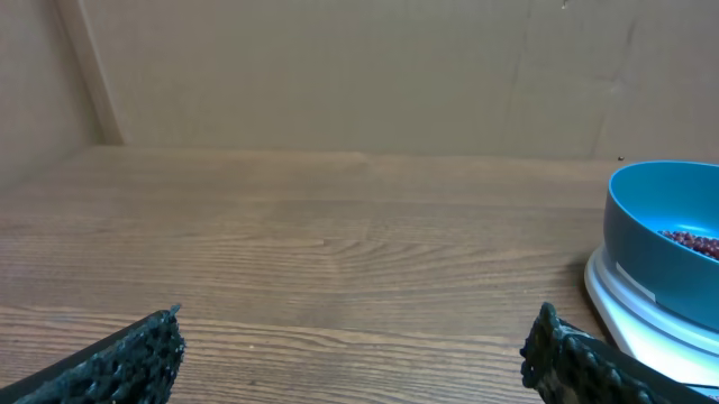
How much higher or lower than the tool line is the white scale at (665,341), as seen by the wrist camera?
(A) up: 5 in
(B) down: 5 in
(B)
Fingertips to the bowl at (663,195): how far?
(A) 10 in
(B) 15 in
(C) 7 in
(D) 21 in
(B)
Compared with the jaws, is the white scale on the left or the right?
(A) left
(B) right
(B)
depth from camera for the white scale
(A) 1 in
(B) 10 in
(C) 2 in
(D) 5 in
(B)
